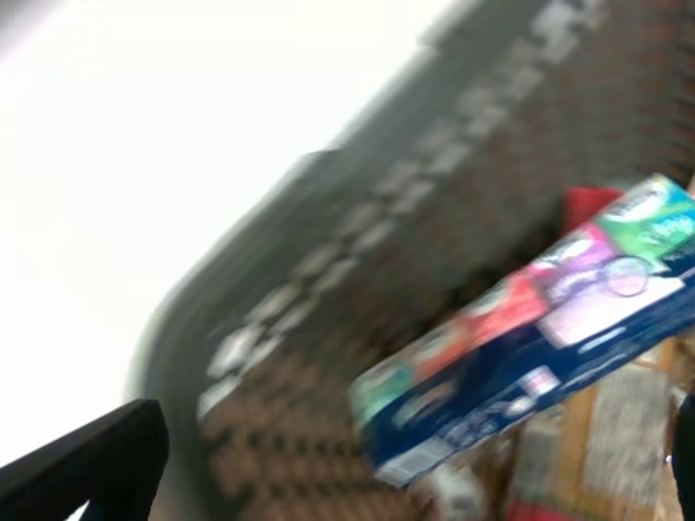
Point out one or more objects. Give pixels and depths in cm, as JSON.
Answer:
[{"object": "basket wall", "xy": [355, 248], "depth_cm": 31.7}, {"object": "blue box", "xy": [558, 326], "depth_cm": 28.7}]

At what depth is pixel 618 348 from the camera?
27.8 cm

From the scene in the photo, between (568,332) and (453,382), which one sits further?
(453,382)

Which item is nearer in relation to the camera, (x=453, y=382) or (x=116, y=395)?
(x=453, y=382)

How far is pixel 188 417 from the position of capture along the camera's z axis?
26.2 centimetres

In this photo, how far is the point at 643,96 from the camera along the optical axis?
1.104 feet

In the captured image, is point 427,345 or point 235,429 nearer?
point 235,429

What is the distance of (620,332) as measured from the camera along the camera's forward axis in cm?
27.0

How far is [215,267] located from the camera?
283 mm

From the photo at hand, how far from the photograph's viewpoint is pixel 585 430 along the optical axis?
0.29m

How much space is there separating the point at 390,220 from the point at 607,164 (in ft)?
0.66

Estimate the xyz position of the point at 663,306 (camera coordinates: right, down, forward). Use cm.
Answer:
(18.6, 2.7, 26.0)

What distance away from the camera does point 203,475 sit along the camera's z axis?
0.796ft

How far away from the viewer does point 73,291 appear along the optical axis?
1.358 feet

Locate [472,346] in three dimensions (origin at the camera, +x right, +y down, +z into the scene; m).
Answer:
(0.087, 0.060, 0.319)

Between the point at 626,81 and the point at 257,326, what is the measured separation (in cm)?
31.4

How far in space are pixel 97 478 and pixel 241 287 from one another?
0.21 metres

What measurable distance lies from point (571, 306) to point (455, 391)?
0.10 meters
